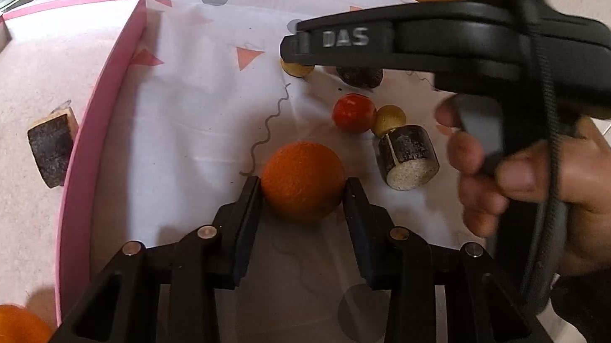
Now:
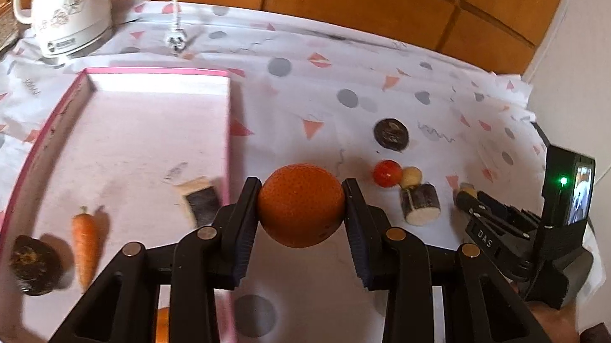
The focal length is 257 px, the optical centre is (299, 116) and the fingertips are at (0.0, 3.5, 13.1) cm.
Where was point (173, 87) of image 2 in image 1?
[84, 22]
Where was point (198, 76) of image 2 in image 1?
[109, 3]
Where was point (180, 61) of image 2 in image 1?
out of view
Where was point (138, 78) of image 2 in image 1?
[49, 16]
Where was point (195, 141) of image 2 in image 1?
[88, 75]
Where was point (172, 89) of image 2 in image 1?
[84, 24]
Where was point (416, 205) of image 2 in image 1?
[401, 157]
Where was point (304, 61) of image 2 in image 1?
out of view
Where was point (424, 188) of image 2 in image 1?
[412, 131]
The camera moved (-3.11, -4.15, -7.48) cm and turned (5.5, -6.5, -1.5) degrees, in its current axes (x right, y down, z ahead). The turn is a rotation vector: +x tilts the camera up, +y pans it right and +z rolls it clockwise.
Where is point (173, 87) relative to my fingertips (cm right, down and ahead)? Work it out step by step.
In image 1: (84, 22)
Lens distortion: too large to triangulate
Estimated depth ≈ 25.7 cm
Right of the camera ≈ -13.9 cm
Down from the camera ≈ -3.2 cm
Offset = (right, down, depth) - fingertips = (-13.9, -3.2, 25.7) - (0.0, 3.5, 13.1) = (-13.9, -6.7, 12.6) cm
Between the fingers? no
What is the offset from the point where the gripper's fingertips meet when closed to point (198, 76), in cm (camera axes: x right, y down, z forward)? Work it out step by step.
In image 1: (109, 3)
Lens distortion: too large to triangulate
Estimated depth ≈ 25.9 cm
Right of the camera ≈ -10.8 cm
Down from the camera ≈ -4.3 cm
Offset = (right, down, depth) - fingertips = (-10.8, -4.3, 25.9) - (0.0, 3.5, 13.1) = (-10.8, -7.8, 12.8) cm
Between the fingers? no
